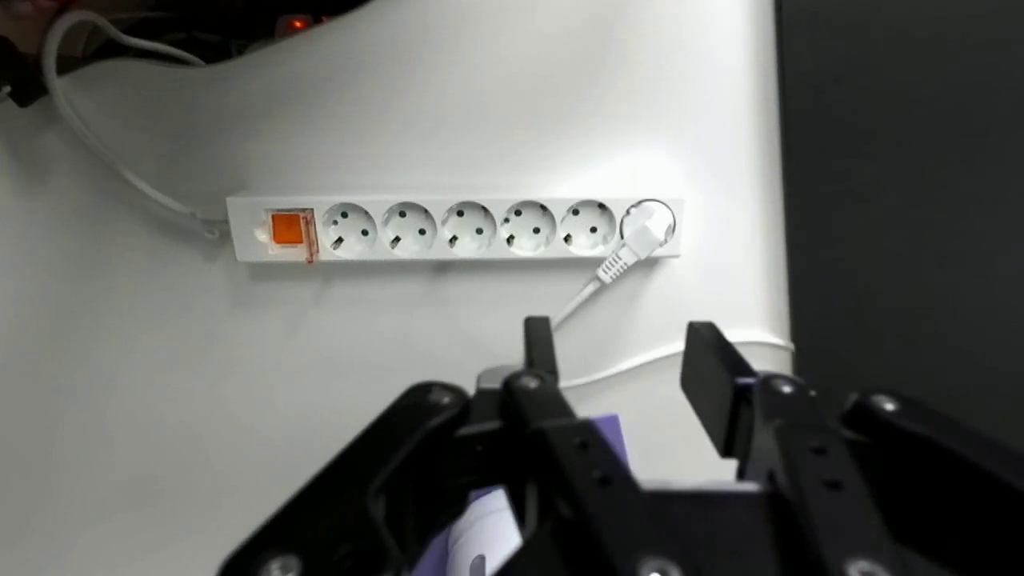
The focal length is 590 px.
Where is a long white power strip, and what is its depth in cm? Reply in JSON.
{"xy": [290, 229], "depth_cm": 42.5}
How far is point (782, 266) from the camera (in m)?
0.481
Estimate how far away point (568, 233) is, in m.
0.442
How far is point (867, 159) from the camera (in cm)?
44.4
